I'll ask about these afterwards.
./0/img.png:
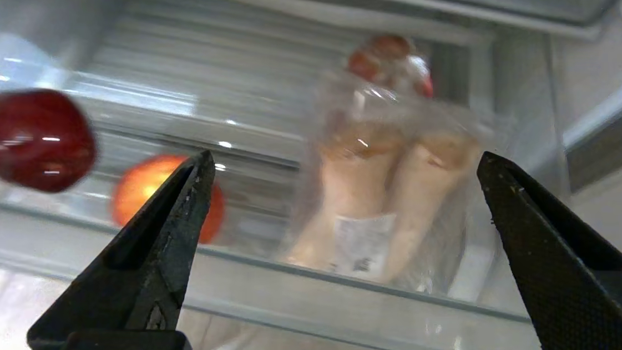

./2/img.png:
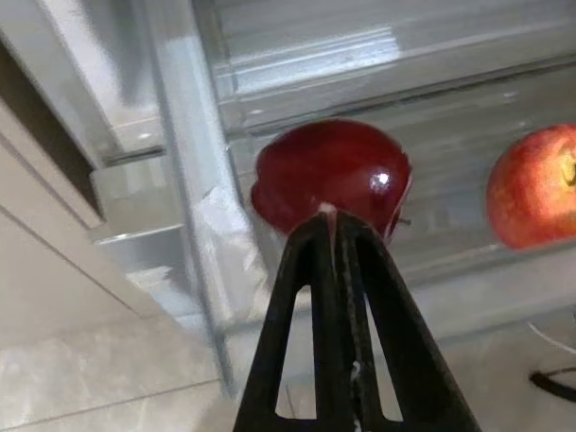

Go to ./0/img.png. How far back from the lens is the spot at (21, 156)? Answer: About 24.0 cm.
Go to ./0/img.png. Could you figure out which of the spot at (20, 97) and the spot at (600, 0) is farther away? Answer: My answer is the spot at (20, 97).
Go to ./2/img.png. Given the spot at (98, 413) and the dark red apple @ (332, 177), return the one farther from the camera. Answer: the spot at (98, 413)
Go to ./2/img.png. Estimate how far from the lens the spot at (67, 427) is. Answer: Roughly 113.5 cm.
